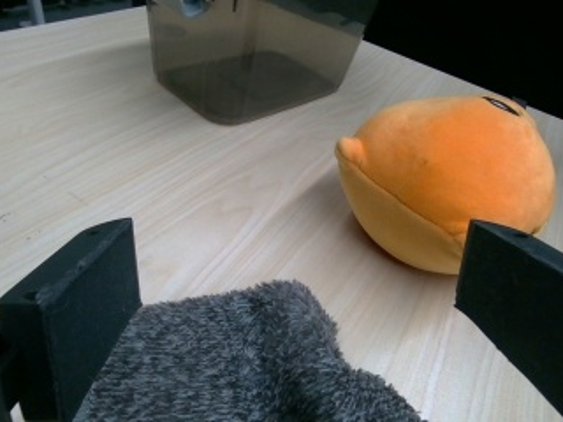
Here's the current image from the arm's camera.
- range the orange plush at (454,176) to point (212,345): 157 mm
- the orange plush at (454,176)-point (111,50) closer to camera: the orange plush at (454,176)
- camera-to-grey fuzzy cloth at (261,361) distance: 185 mm
- point (533,159) depth: 231 mm
- direct distance point (533,159)–the grey fuzzy cloth at (261,361): 195 mm
